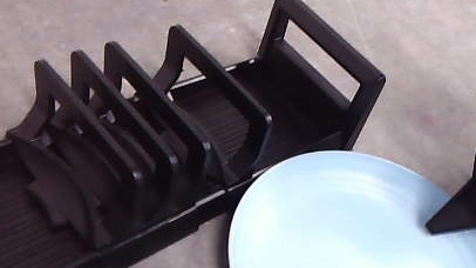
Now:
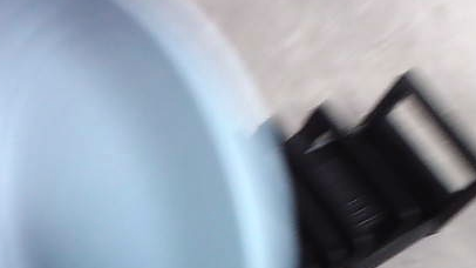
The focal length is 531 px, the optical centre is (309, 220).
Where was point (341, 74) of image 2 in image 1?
[244, 15]
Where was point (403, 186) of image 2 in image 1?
[301, 109]
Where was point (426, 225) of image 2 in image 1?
[321, 142]
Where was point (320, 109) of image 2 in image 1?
[177, 32]
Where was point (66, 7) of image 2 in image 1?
out of view
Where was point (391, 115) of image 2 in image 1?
[279, 40]
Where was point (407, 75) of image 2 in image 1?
out of view
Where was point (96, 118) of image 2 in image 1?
out of view
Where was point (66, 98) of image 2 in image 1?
out of view
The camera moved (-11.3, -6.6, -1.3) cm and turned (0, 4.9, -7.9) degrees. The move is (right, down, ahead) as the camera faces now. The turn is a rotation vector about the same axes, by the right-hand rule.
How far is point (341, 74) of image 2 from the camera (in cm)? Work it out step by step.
Same point in image 1: (244, 15)
Lens distortion: small
Without the rotation = (244, 15) rotated by (0, -4.9, 7.9) degrees = (227, 2)
Parallax in x = 227 − 341 = -114 px
Pixels from centre = 227 − 309 = -82 px
Depth = (focal length × move right − pixels from centre × move ahead) / parallax = (531 × (-11.3) − (-82) × (-1.3)) / (-114) = (-6000.3 − 106.6) / (-114) = -6106.9 / (-114) = 53.6 cm
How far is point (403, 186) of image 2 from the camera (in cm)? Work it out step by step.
Same point in image 1: (301, 109)
Lens distortion: small
Without the rotation = (301, 109) rotated by (0, -4.9, 7.9) degrees = (271, 105)
Parallax in x = 271 − 403 = -132 px
Pixels from centre = 271 − 309 = -38 px
Depth = (focal length × move right − pixels from centre × move ahead) / parallax = (531 × (-11.3) − (-38) × (-1.3)) / (-132) = (-6000.3 − 49.4) / (-132) = -6049.7 / (-132) = 45.8 cm
